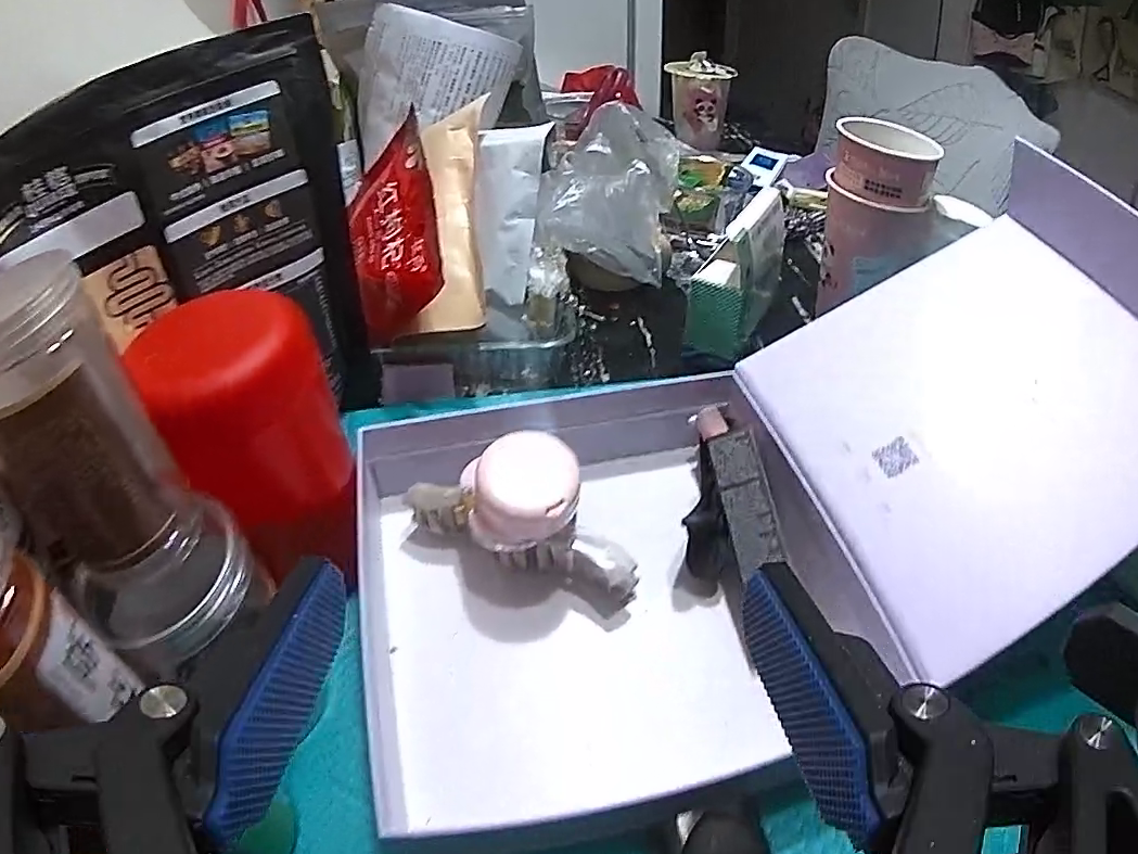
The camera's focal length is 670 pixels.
Would a robot be mistaken if it reported that the red canister appears right of the round pink compact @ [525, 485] in the camera image?
Yes.
Would a block dropped immediately to the image-right of the red canister crowd the space between the red canister and the round pink compact?
Yes.
